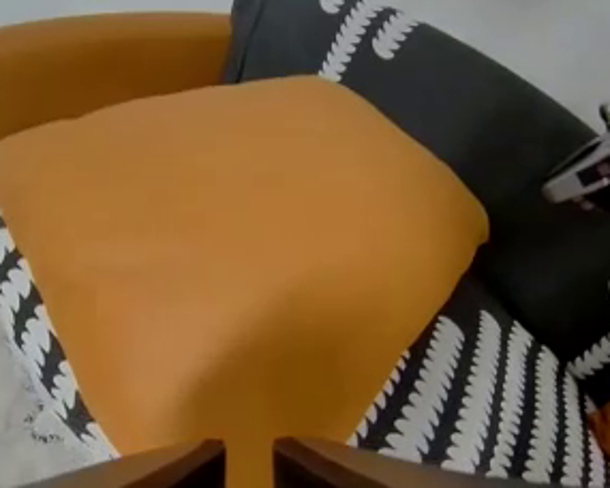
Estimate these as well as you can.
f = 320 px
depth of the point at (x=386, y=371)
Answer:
0.252 m
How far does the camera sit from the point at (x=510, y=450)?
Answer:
0.354 m
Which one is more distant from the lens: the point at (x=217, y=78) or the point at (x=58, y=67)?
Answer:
the point at (x=217, y=78)
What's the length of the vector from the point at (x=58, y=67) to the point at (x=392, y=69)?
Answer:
0.498 m
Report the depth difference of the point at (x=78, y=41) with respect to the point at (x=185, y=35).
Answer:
-0.142 m
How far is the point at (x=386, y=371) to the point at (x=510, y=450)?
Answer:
0.284 m
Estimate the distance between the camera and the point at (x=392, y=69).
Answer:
0.500 m
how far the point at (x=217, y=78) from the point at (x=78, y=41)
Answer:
0.273 m
